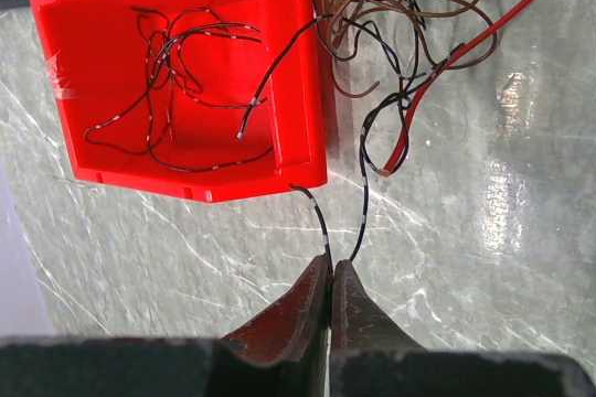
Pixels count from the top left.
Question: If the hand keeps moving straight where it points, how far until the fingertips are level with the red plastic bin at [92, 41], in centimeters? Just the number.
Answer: 19.1

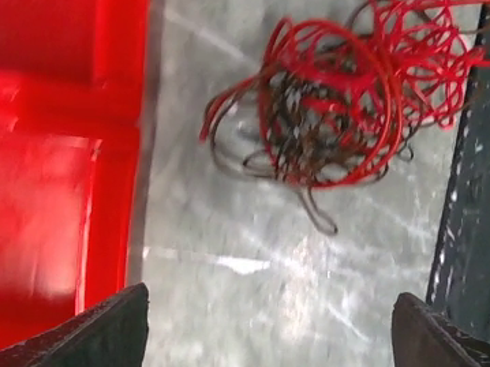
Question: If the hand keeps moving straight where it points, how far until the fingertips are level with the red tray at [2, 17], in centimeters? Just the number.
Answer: 16.9

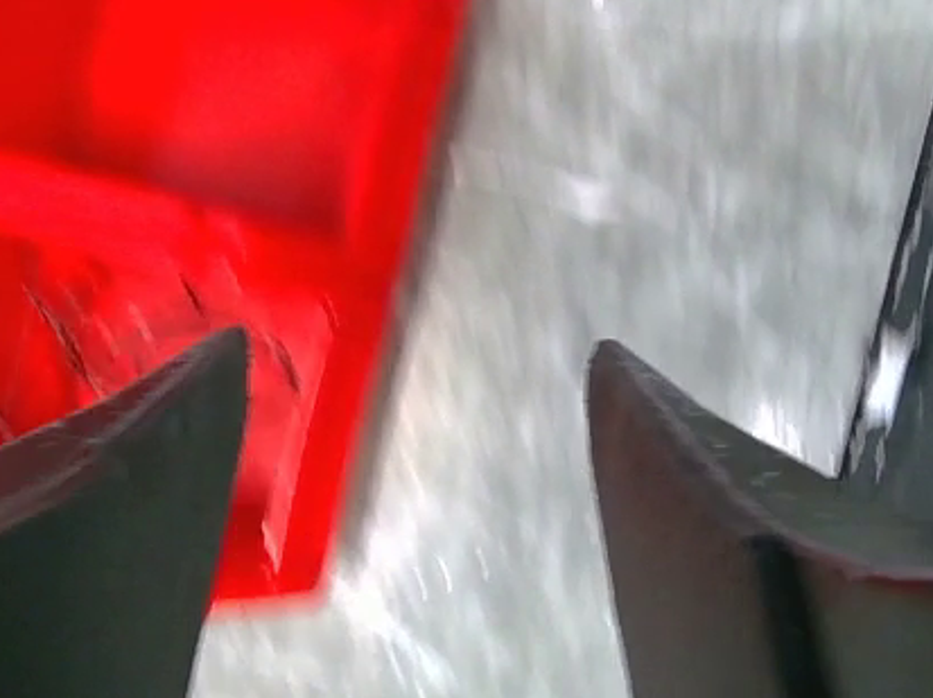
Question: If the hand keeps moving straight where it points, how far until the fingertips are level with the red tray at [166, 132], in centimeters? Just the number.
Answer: 19.6

